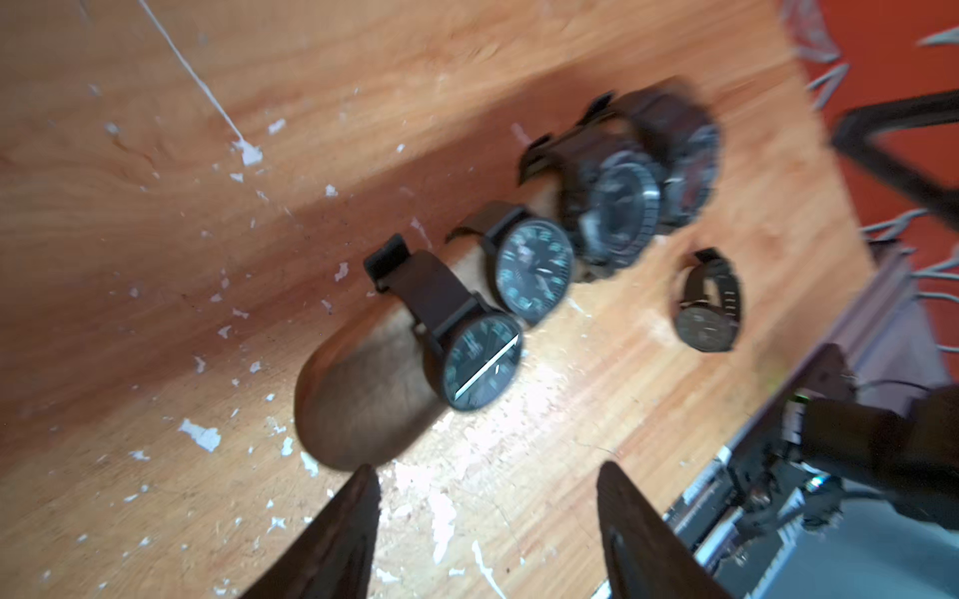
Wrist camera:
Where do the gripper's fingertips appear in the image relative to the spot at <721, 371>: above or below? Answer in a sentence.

In the image, the gripper's fingertips are below the spot at <721, 371>.

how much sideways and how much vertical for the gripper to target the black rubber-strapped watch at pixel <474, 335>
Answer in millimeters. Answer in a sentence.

The offset is 4 millimetres to the left and 18 millimetres up.

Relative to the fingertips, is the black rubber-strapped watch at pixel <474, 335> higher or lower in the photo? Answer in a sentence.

The black rubber-strapped watch at pixel <474, 335> is higher in the photo.

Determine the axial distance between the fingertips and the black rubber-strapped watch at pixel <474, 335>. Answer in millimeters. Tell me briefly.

The black rubber-strapped watch at pixel <474, 335>: 42 millimetres.

